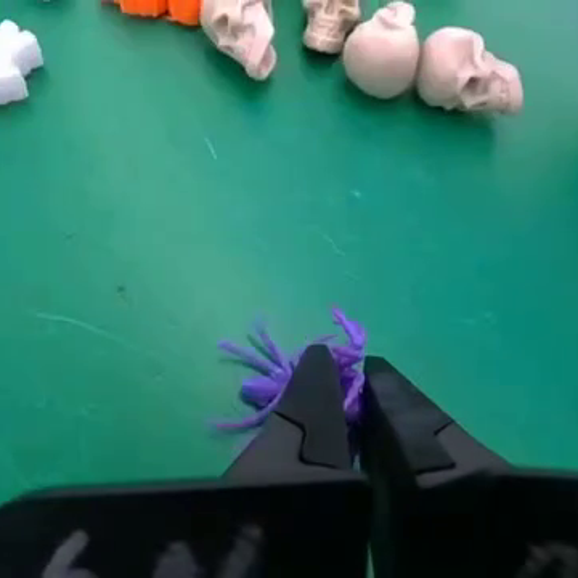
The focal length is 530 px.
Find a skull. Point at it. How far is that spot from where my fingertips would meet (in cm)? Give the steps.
Where the fingertips would meet: at (350, 378), depth ≈ 10.9 cm
Skull: at (471, 82), depth ≈ 14.9 cm
Ahead = object depth − fingertip depth = 14.9 − 10.9 = 4.0 cm
Right of the fingertips ≈ 3.9 cm
Down from the fingertips ≈ -7.8 cm
Straight-line distance = √(ahead² + right² + down²) = √(4.0² + 3.9² + (-7.8)²) = 9.6 cm
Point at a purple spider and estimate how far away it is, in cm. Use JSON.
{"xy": [264, 386], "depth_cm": 11.4}
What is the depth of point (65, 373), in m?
0.113
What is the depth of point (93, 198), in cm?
13.2
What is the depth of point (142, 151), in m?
0.139
